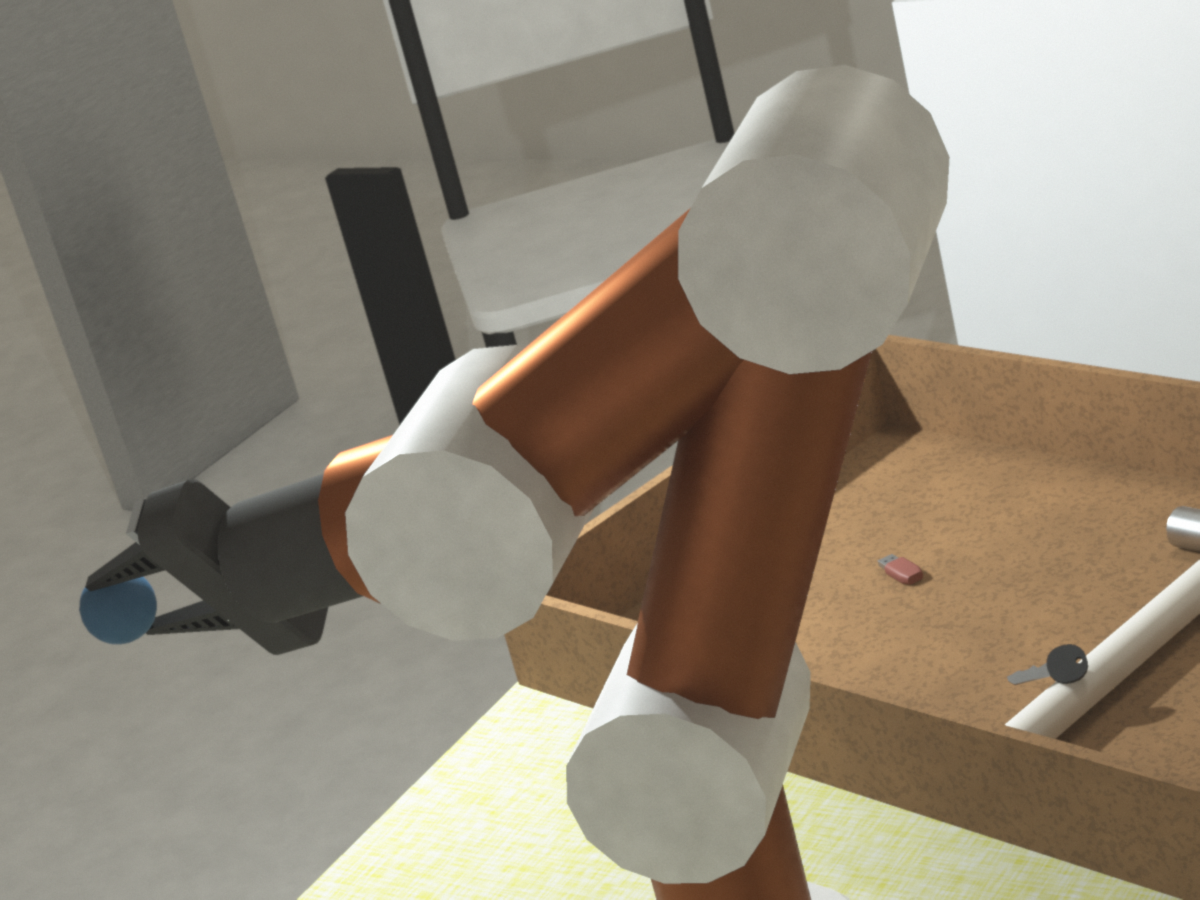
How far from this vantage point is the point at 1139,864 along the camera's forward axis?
1.308 meters

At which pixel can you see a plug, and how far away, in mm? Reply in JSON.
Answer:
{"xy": [901, 569], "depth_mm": 1657}

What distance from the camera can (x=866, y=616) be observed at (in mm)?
1630

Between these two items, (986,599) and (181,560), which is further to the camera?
(986,599)

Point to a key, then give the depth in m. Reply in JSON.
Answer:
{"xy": [1056, 667], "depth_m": 1.458}

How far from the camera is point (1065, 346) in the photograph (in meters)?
2.144

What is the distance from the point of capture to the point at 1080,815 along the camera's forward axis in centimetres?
132.3

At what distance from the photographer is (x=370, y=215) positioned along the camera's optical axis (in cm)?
375.1

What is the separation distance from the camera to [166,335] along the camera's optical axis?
3904mm

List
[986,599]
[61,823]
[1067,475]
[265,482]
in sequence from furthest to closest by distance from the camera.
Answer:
[265,482] > [61,823] > [1067,475] > [986,599]

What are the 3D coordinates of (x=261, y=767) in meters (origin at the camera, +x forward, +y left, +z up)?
(3.101, 0.423, -0.397)

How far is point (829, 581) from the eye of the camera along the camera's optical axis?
1.684 metres

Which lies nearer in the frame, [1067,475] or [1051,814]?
[1051,814]

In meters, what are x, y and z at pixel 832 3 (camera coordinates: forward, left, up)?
(4.444, -0.416, 0.800)

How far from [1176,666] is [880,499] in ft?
1.091

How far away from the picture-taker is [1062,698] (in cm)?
144.5

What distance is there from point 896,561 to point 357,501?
2.056ft

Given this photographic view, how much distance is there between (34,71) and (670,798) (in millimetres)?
2716

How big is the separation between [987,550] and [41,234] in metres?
2.344
